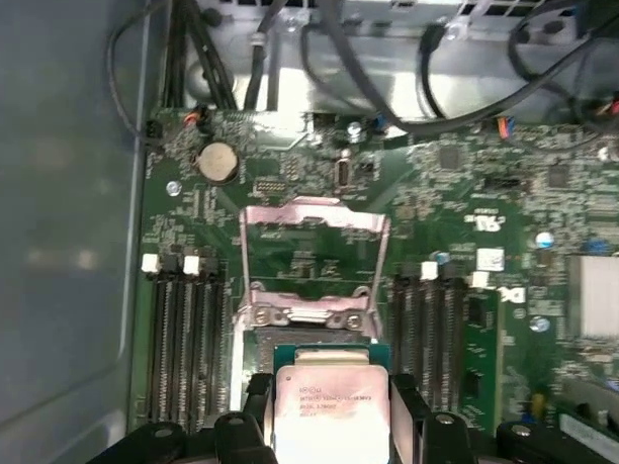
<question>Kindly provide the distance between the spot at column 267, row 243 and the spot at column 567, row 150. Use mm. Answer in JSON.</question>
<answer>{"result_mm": 164}</answer>
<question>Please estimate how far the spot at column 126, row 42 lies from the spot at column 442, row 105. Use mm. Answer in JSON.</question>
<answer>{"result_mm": 168}</answer>
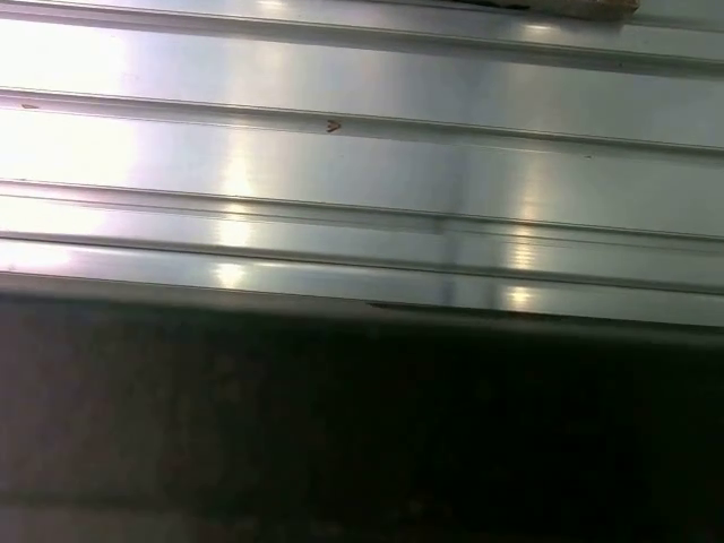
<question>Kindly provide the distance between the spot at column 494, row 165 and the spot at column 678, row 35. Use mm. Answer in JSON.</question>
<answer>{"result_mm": 100}</answer>
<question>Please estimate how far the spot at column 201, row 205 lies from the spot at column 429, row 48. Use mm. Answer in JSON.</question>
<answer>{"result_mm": 123}</answer>
